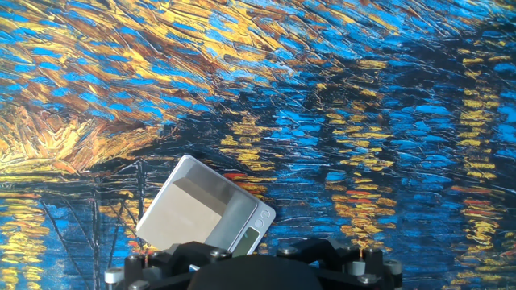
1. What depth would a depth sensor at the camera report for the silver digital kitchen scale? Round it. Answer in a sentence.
The distance between the camera and the silver digital kitchen scale comes out to 0.35 meters.
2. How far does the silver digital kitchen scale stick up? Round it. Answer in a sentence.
As it sits, the silver digital kitchen scale is 0.08 meters tall.
